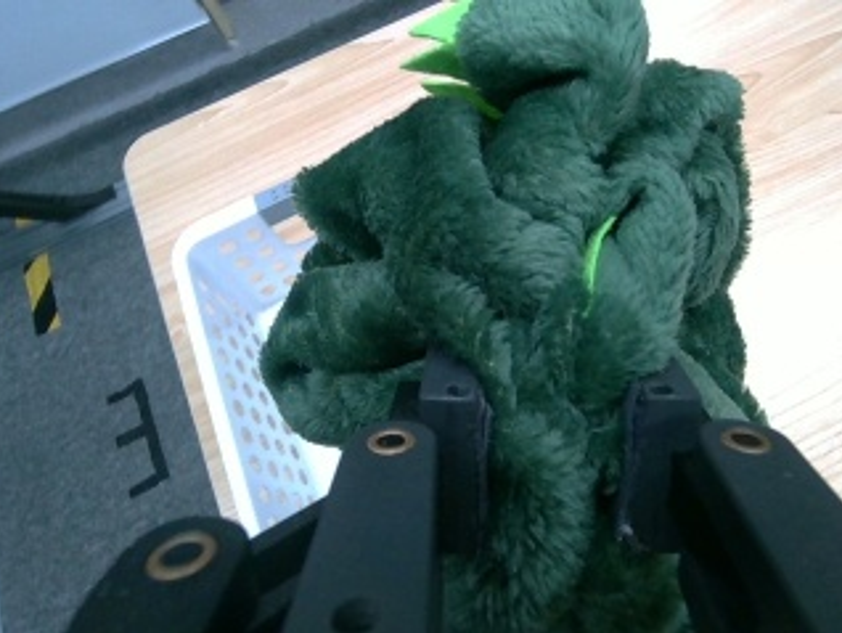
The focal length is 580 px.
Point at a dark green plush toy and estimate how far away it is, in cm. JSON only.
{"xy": [528, 218], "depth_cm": 7.6}
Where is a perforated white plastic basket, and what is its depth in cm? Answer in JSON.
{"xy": [236, 258], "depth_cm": 30.3}
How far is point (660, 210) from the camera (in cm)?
8.1
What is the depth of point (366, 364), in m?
0.099
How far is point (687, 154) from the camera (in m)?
0.090
